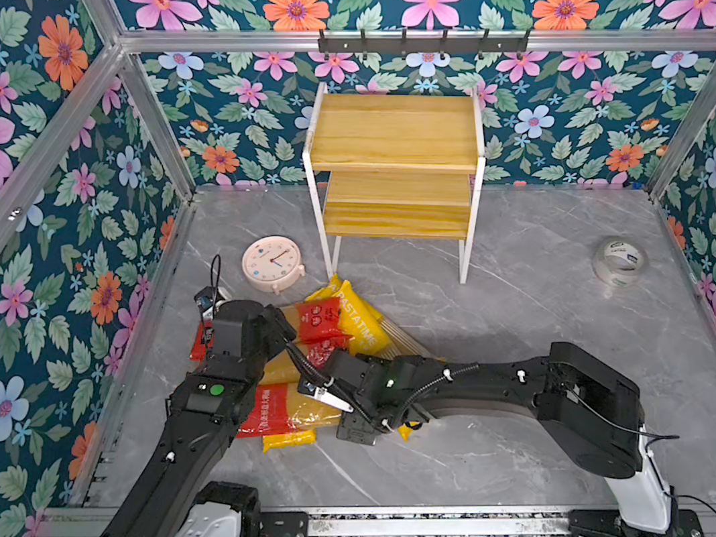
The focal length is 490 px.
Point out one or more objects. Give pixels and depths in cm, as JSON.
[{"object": "pink round clock", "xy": [273, 263], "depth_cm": 105.7}, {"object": "black hook rail", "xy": [363, 43], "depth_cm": 94.1}]
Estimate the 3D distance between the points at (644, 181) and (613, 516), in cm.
80.8
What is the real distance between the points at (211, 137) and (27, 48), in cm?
42.2
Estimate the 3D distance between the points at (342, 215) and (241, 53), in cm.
38.8
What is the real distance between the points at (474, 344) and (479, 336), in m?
0.037
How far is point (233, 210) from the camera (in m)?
1.199
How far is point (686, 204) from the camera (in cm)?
114.9
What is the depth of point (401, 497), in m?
0.806
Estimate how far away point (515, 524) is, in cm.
77.6
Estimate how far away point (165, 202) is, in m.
1.199
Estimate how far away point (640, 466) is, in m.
0.514
